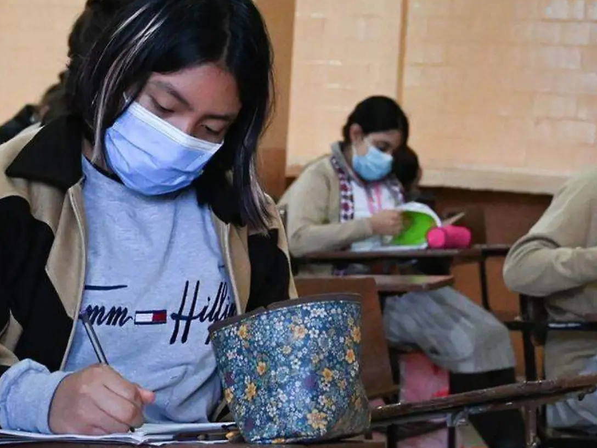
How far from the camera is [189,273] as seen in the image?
2.04 meters

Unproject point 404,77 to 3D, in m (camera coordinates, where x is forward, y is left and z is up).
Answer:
(7.85, -0.59, 0.82)

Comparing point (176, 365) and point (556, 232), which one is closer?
point (176, 365)

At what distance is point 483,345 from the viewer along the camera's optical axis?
17.0 ft

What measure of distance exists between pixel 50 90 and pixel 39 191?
136 inches

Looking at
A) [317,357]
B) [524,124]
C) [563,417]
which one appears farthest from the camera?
[524,124]

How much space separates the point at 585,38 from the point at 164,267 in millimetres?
5810

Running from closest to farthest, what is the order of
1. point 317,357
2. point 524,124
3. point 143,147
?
point 317,357 < point 143,147 < point 524,124

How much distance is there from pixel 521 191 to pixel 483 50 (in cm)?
84

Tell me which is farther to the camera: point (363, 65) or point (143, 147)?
point (363, 65)

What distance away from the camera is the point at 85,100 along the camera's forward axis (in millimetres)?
1990

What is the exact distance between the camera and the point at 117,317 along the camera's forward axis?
1956 mm

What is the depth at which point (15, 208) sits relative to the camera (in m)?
1.88

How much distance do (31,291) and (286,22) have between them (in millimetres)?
3924

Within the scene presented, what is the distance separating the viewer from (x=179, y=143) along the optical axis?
1937 mm

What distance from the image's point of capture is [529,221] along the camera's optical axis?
296 inches

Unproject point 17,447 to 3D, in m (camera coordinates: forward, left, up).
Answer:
(1.61, 0.32, -0.25)

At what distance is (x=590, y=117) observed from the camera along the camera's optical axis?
7508 mm

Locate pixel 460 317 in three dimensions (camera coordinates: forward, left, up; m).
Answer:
(5.20, -0.60, -0.34)

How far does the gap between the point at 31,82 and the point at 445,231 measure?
3.96 meters

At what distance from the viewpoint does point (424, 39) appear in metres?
7.80

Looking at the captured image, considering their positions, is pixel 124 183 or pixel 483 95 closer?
pixel 124 183

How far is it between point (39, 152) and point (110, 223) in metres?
0.15
